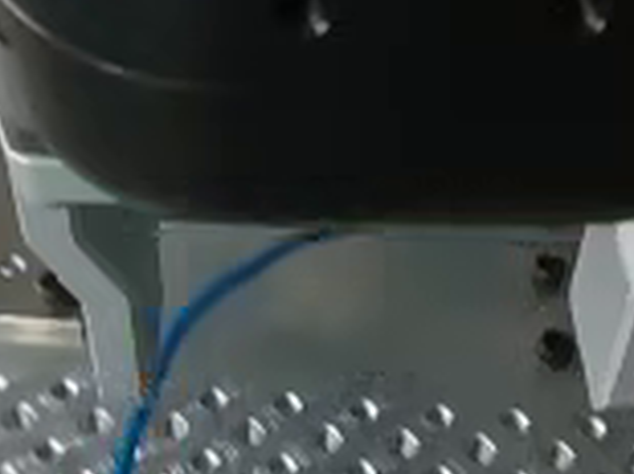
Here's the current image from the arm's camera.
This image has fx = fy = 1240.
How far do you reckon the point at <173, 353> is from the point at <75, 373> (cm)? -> Around 2.7 cm
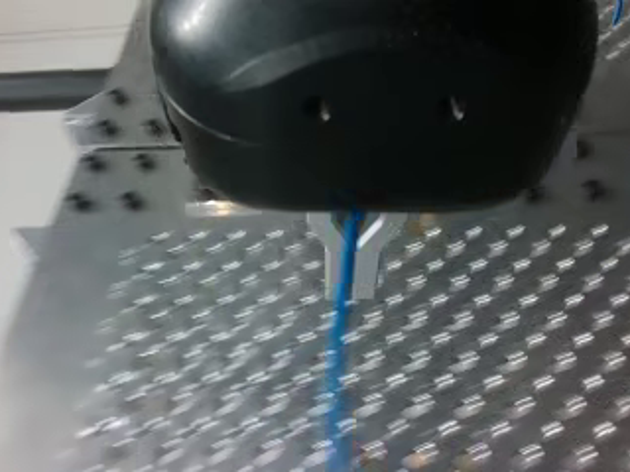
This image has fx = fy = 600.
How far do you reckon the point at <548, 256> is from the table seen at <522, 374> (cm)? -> Around 6.6 cm
